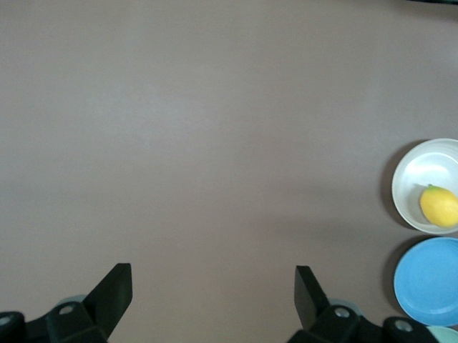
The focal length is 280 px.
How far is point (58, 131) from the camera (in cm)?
60.2
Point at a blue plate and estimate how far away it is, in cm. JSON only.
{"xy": [429, 282], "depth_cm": 60.5}
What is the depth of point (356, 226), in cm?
60.5
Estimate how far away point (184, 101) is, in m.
0.591
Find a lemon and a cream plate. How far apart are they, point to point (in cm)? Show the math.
Lemon: at (439, 205), depth ≈ 53.9 cm
Cream plate: at (406, 180), depth ≈ 58.5 cm
Offset in the image plane ≈ 5.9 cm
Depth offset = 58.5 − 53.9 = 4.6 cm
Straight-line distance = √(offset in the image plane² + depth offset²) = √(5.9² + 4.6²) = 7.5 cm
